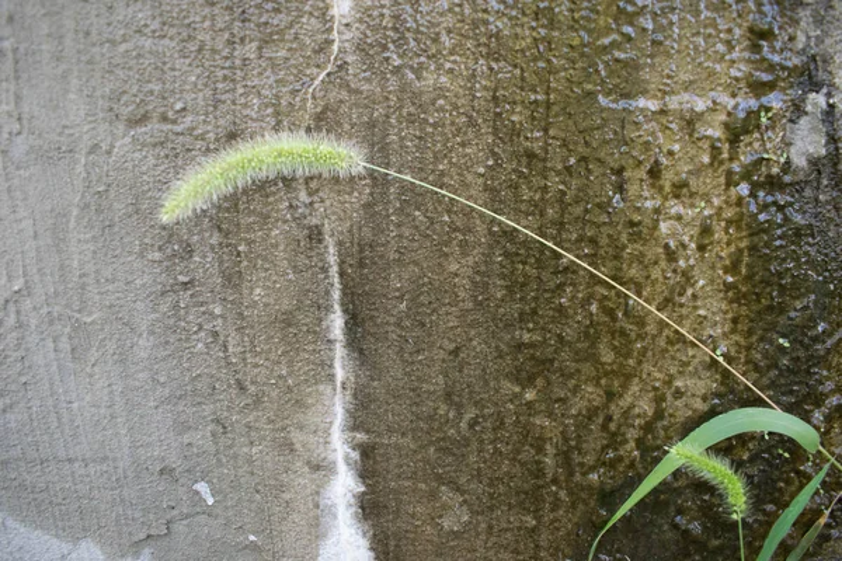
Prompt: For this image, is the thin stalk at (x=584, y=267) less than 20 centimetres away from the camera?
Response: No

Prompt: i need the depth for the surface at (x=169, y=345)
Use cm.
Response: About 31 centimetres.

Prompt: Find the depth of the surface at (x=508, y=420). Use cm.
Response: Approximately 33 centimetres.

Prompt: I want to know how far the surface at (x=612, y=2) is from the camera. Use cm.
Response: Roughly 30 centimetres.

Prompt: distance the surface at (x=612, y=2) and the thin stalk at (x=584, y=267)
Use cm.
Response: Close to 9 centimetres.

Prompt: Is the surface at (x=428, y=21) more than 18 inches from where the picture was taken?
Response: No

